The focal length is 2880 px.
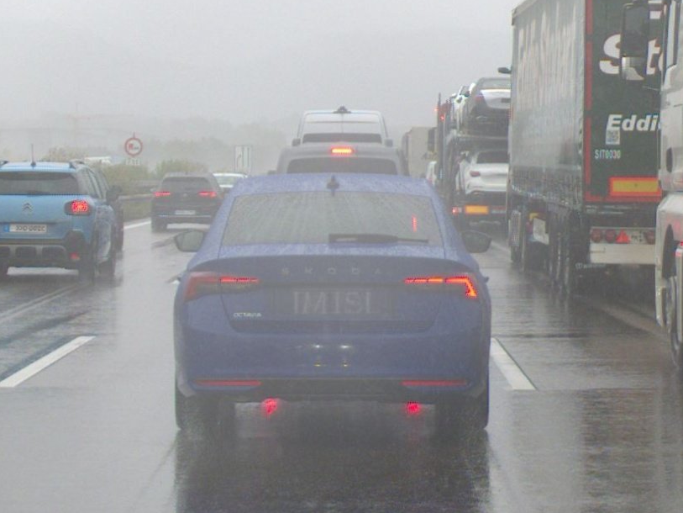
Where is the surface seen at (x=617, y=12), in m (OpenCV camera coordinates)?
(2.98, -2.62, 31.04)

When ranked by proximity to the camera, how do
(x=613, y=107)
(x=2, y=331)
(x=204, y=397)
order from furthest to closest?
(x=2, y=331)
(x=613, y=107)
(x=204, y=397)

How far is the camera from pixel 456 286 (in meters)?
15.0

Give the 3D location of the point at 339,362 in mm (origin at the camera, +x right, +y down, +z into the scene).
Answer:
(-10, 543, 14945)

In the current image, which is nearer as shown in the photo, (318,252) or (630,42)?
(318,252)

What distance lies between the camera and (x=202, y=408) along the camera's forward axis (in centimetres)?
1505

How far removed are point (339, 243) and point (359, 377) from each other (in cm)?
69

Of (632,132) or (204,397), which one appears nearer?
(204,397)

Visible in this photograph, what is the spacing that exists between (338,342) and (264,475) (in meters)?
0.78

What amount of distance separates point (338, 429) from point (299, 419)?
218 millimetres

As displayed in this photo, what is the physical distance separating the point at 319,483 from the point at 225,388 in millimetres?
691

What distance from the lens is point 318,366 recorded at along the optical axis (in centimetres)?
1492

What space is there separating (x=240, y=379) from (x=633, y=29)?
16.8m

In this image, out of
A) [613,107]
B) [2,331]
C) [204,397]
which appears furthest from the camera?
[2,331]

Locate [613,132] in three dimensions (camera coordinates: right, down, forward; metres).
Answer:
(2.94, -1.34, 31.09)

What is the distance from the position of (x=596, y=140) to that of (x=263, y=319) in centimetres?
1649

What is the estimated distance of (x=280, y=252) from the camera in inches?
596

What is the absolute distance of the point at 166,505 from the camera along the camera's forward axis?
1487 centimetres

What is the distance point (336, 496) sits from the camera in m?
14.9

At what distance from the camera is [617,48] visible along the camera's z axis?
3107 centimetres

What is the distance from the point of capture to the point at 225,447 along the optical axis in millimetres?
14982

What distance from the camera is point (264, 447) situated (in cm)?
1499

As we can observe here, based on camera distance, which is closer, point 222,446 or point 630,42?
point 222,446
